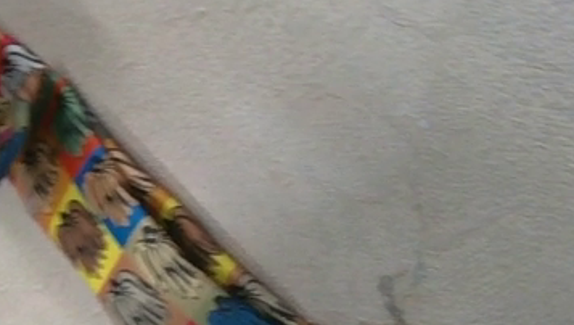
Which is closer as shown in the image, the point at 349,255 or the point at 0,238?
the point at 349,255

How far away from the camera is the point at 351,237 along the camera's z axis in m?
0.145

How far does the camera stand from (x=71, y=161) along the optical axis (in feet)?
0.559

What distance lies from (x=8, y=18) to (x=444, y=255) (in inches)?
4.93

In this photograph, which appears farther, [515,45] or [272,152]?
[272,152]

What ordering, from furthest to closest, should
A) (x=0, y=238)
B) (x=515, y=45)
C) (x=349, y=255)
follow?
(x=0, y=238) → (x=349, y=255) → (x=515, y=45)

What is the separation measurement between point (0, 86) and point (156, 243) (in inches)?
2.27

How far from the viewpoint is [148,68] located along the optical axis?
0.528 feet

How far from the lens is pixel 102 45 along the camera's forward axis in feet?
0.547

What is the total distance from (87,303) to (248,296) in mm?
60

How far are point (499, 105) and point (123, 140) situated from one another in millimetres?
87

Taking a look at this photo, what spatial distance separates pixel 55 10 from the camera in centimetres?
17.1

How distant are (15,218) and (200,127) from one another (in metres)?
0.077

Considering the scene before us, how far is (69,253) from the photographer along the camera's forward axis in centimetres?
17.6

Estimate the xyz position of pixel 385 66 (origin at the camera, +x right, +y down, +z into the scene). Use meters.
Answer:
(0.017, -0.017, 0.135)

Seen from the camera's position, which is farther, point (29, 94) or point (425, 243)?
point (29, 94)

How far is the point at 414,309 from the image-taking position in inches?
5.59

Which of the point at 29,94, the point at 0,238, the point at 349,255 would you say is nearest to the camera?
the point at 349,255

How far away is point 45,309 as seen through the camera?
0.201m

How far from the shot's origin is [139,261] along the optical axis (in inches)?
6.41

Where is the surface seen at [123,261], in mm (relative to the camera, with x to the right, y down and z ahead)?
(-40, 24, 165)

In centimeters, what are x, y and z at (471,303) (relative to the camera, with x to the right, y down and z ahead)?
(3.4, 2.6, 13.6)
